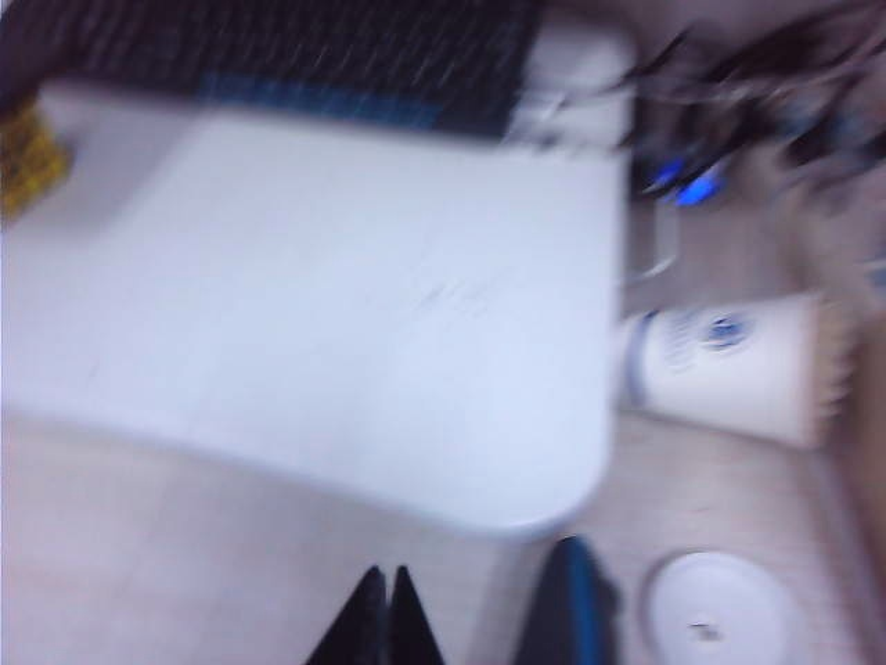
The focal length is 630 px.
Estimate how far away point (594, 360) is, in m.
0.324
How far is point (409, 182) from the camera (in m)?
0.421
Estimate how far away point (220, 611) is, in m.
0.298
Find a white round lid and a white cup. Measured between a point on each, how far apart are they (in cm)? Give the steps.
White round lid: pixel (712, 610), depth ~ 29.6 cm
White cup: pixel (727, 366), depth ~ 30.4 cm
Offset in the image plane ~ 11.4 cm
Depth offset = 30.4 - 29.6 = 0.8 cm
Total distance = sqrt(offset in the image plane**2 + depth offset**2) = sqrt(11.4**2 + 0.8**2) = 11.4 cm
